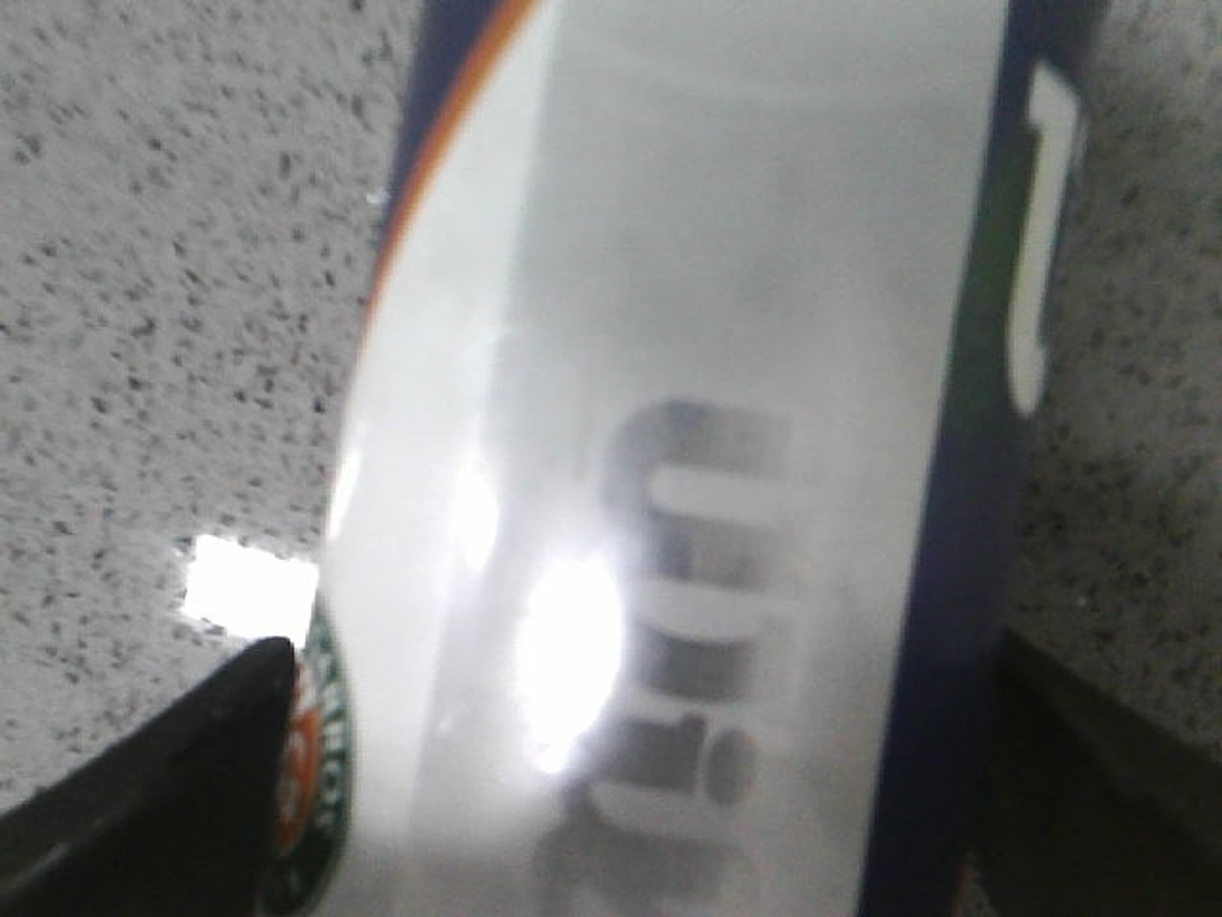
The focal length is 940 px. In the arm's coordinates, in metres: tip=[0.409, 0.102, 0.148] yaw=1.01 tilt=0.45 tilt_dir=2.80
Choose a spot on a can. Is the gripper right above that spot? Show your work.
Can: pixel (688, 480)
Where the gripper would land: (629, 694)
Error right in the image ≈ 0.009 m
Error up in the image ≈ 0.025 m
Image right, in the arm's axes = (cos(yaw), sin(yaw)) = (cos(1.01), sin(1.01)) = (0.532, 0.847)
Image up, in the arm's axes = (-sin(yaw), cos(yaw)) = (-0.847, 0.532)
Move = error right * image right + error up * image up = 0.009 * (0.532, 0.847) + 0.025 * (-0.847, 0.532) = (-0.016, 0.021) m
Goal = tip + move = (0.409, 0.102) + (-0.016, 0.021) = (0.393, 0.123) m
Length of the move = sqrt((-0.016)^2 + 0.021^2) = 0.026 m
Lined up (within 0.02 m)? 0.026 >= 0.02, so no
